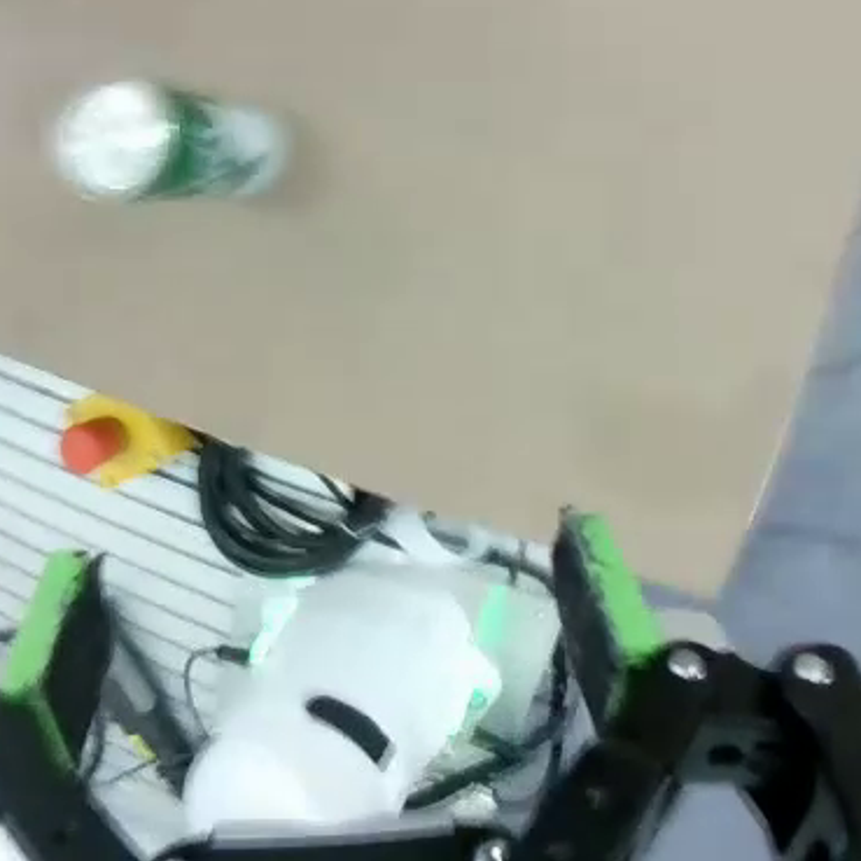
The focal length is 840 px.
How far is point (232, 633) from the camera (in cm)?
65.8
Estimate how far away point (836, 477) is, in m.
1.193
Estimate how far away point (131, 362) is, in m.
0.502
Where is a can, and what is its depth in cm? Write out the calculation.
Position in the image: (138, 141)
Endpoints: (169, 87), (169, 197)
Size in pixels = 197 - 87 = 110 px
Actual size ≈ 4.7 cm
Depth = focal length * actual size / size in pixels = 840 * 4.7 / 110 = 35.9 cm
